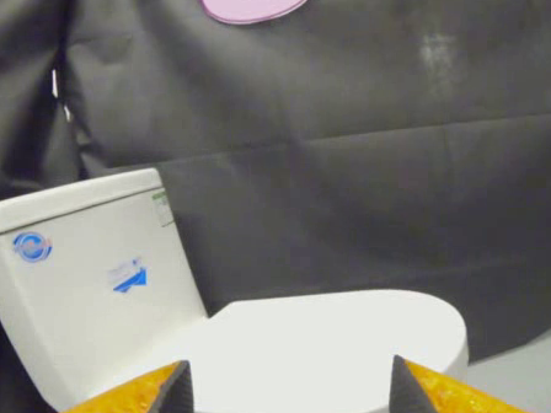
The camera is separated from the spot at pixel (10, 349) by 21.1 inches.
The distance from the spot at pixel (278, 134) to the spot at pixel (513, 28) is 23.5 inches.
The photo places the spot at pixel (245, 251) at a depth of 34.1 inches.
